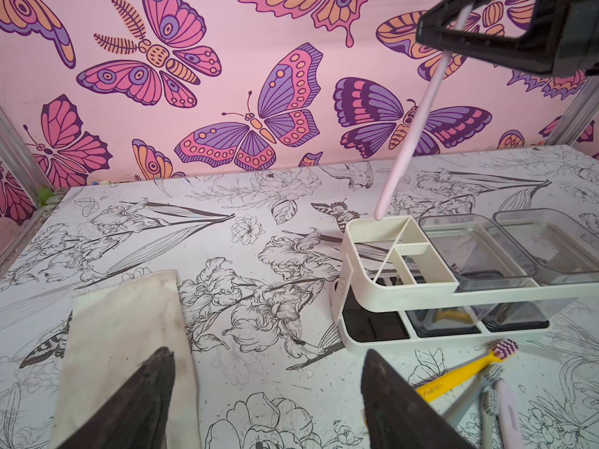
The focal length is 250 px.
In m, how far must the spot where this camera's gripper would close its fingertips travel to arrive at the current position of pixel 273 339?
0.208

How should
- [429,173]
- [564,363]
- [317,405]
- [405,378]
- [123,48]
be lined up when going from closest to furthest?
[317,405] → [405,378] → [564,363] → [123,48] → [429,173]

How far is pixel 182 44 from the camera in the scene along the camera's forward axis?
39.5 cm

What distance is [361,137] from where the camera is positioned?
58.4 centimetres

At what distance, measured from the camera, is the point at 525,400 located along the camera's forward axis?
275mm

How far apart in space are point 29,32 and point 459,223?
0.646m

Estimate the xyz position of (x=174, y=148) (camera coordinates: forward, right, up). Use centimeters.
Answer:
(49.7, -26.5, 14.9)

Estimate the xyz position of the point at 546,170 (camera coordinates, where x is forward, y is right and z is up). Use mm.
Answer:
(584, 497, 105)

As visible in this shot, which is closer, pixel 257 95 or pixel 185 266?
pixel 185 266

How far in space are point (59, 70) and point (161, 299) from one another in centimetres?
40.9

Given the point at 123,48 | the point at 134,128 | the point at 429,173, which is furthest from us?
the point at 429,173

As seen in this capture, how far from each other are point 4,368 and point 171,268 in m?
0.193

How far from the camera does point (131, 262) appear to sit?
34.4 centimetres

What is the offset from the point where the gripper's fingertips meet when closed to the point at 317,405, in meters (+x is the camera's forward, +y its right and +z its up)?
(0.154, 0.028, -0.114)

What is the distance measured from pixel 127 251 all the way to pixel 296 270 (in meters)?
0.259

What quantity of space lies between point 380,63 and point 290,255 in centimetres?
38.7

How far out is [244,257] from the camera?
1.203 feet

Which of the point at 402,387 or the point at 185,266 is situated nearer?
the point at 402,387

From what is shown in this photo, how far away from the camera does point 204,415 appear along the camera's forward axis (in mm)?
232

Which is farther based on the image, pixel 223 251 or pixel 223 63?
pixel 223 63

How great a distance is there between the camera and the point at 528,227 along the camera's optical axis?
303 millimetres

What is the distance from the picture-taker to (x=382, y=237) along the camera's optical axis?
27.2cm

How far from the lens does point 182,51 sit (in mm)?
401

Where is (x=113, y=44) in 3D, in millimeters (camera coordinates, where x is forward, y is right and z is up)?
(369, -304, 276)

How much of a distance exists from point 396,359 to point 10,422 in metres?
0.385

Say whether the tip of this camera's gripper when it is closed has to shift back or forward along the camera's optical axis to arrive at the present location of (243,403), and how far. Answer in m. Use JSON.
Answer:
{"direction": "forward", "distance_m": 0.147}

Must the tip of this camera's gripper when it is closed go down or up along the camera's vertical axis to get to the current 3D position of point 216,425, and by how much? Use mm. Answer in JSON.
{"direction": "down", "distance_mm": 126}
